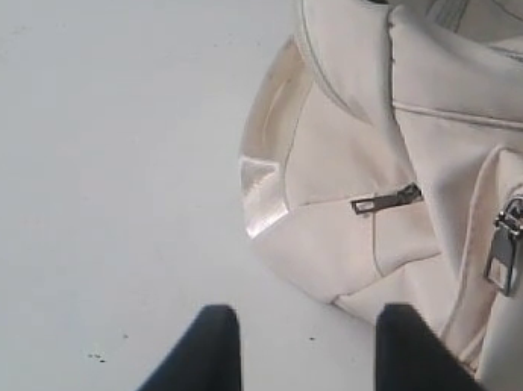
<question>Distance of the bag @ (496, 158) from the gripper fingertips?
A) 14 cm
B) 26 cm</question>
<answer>A</answer>
